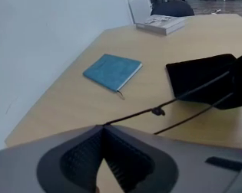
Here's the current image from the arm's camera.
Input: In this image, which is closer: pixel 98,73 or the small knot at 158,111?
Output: small knot at 158,111
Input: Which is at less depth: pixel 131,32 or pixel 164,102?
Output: pixel 164,102
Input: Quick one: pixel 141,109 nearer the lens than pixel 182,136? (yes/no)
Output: no
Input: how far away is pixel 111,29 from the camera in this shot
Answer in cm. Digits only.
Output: 78.6
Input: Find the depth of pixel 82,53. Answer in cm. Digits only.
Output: 63.3
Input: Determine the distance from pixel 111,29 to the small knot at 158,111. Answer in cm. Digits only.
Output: 76.0
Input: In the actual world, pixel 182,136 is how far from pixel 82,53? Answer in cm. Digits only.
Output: 63.6
